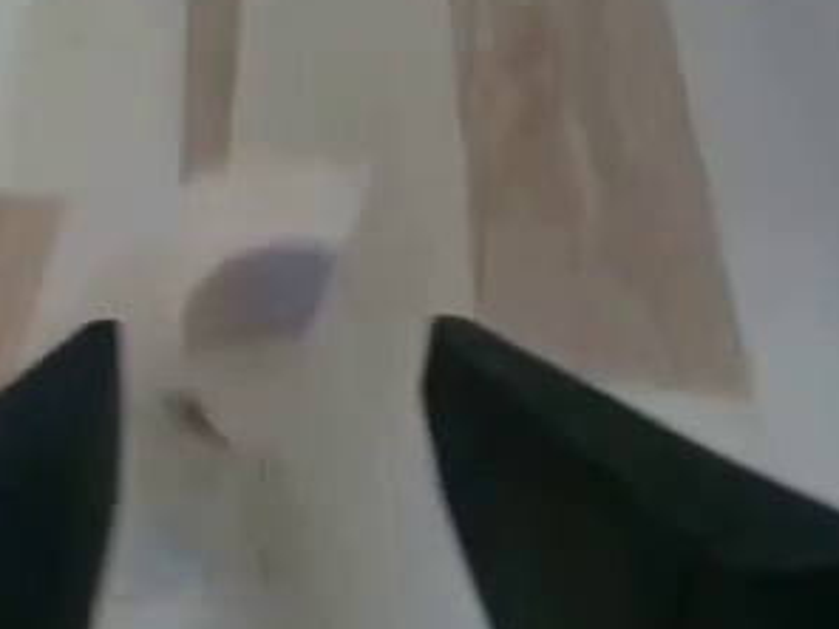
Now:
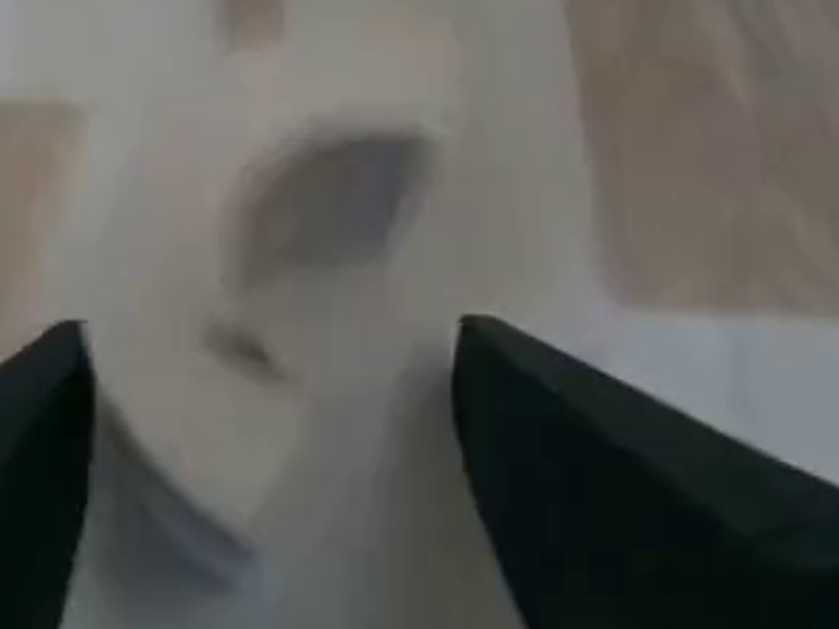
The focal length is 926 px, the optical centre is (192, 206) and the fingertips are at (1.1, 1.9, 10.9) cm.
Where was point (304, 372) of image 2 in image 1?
[239, 435]
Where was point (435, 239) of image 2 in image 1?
[345, 325]
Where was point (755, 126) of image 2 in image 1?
[600, 233]
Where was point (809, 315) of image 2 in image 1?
[634, 383]
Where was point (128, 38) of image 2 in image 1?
[103, 148]
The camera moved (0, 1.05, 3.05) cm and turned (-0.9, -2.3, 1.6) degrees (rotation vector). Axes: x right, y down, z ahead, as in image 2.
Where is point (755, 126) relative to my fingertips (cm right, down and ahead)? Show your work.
Same point in image 1: (600, 233)
Lens distortion: small
Corrected for the turn = (600, 233) rotated by (0.9, 2.3, -1.6) degrees = (646, 207)
Parallax in x = 646 - 755 = -109 px
Pixels from centre = 646 - 192 = 454 px
Depth = (focal length * move right - pixels from centre * move ahead) / parallax = (926 * 0 - 454 * 3.05) / (-109) = (0 - 1384.7) / (-109) = -1384.7 / (-109) = 12.7 cm
Right of the camera = (x - centre x) * depth / focal length = (755 - 192) * 12.7 / 926 = 7.7 cm
Down from the camera = (y - centre y) * depth / focal length = (126 - 206) * 12.7 / 926 = -1.1 cm
From the fingertips = (right, down, depth) - fingertips = (7.7, -1.1, 12.7) - (1.1, 1.9, 10.9) = (6.6, -3.0, 1.8) cm
If I closed now, would that point be between the fingertips? no
